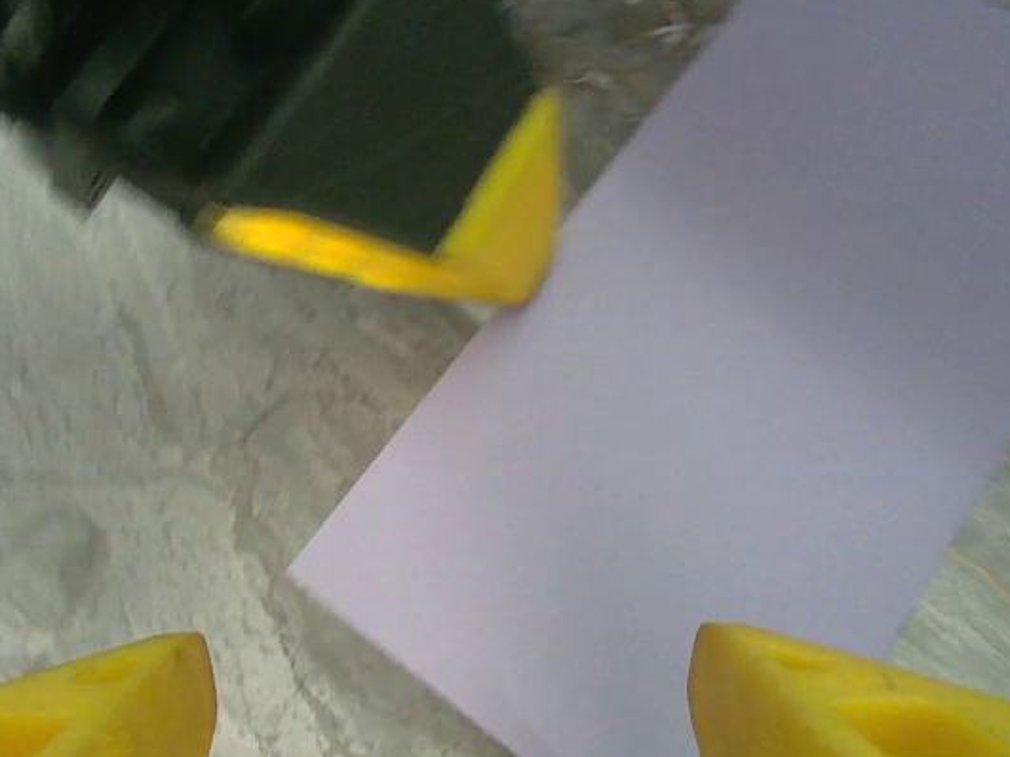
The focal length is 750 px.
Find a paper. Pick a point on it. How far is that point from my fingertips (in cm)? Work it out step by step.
Where the fingertips would meet: pixel (452, 666), depth ~ 9.3 cm
Paper: pixel (769, 379), depth ~ 16.1 cm
Forward = object depth - fingertip depth = 16.1 - 9.3 = 6.8 cm
Right of the fingertips ~ 7.0 cm
Down from the fingertips ~ -3.7 cm
Total distance = sqrt(forward**2 + right**2 + down**2) = sqrt(6.8**2 + 7.0**2 + (-3.7)**2) = 10.4 cm
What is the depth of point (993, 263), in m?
0.16
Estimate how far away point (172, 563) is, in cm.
17.8
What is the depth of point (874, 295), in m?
0.16
